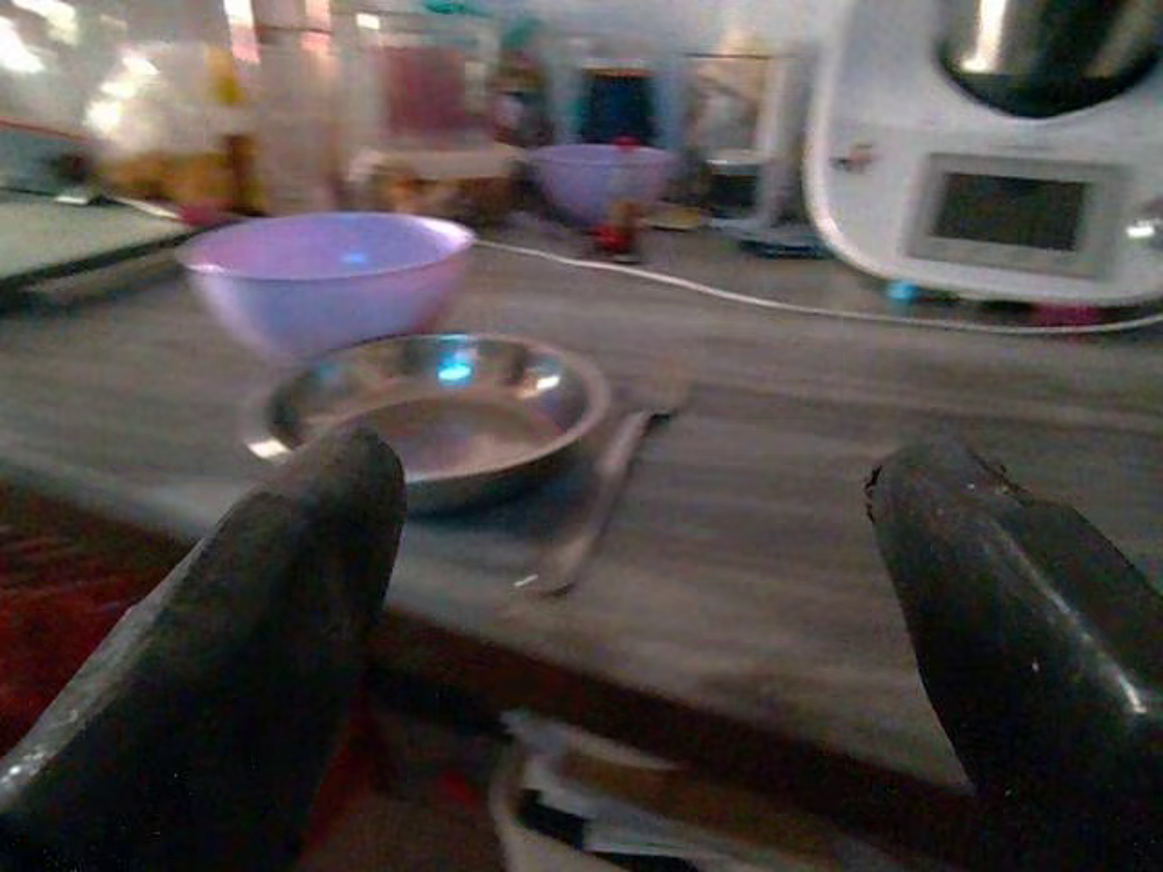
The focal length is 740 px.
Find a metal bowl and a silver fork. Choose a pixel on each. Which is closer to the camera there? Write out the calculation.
Metal bowl: at (482, 416), depth ≈ 31.1 cm
Silver fork: at (664, 391), depth ≈ 34.9 cm
Depths: 31.1 < 34.9
Answer: metal bowl
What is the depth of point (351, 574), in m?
0.08
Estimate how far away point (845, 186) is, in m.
0.52
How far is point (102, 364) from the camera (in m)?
0.38
